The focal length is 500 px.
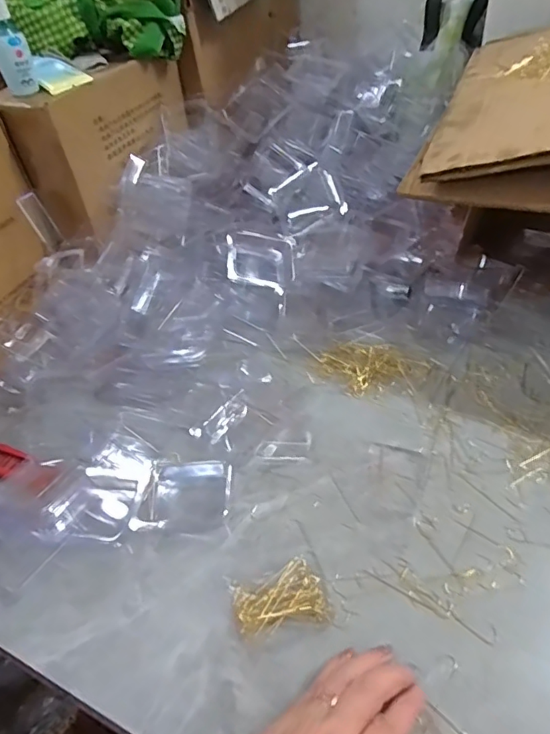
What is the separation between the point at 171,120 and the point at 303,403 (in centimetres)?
48.7

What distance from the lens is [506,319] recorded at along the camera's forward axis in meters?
0.615

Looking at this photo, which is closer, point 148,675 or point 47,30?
point 148,675

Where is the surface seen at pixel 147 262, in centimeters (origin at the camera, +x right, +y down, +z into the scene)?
(-16.3, -13.3, 62.7)

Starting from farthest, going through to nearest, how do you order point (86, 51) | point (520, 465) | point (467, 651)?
point (86, 51) > point (520, 465) > point (467, 651)

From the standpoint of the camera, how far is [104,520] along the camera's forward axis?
44.9cm

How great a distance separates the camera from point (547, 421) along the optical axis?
0.504 meters

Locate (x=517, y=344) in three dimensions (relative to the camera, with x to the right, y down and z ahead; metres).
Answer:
(0.277, -0.026, 0.584)

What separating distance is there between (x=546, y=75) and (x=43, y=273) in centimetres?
61.3

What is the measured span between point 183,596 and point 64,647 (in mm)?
97

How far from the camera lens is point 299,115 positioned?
2.338 feet

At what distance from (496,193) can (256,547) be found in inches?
15.35

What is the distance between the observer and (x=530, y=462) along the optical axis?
18.56 inches

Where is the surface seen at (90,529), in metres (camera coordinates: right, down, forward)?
(-0.163, 0.143, 0.442)

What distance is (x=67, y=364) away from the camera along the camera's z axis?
575mm

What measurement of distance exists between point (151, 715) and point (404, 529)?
0.236m

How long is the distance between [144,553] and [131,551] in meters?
0.011

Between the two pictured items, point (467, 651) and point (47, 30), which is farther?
point (47, 30)

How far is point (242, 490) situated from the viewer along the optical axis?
47.6 cm

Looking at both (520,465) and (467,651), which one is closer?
(467,651)

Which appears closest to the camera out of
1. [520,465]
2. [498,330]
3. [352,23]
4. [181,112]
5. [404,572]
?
[404,572]

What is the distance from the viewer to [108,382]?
1.834ft

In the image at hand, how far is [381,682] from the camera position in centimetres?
33.2
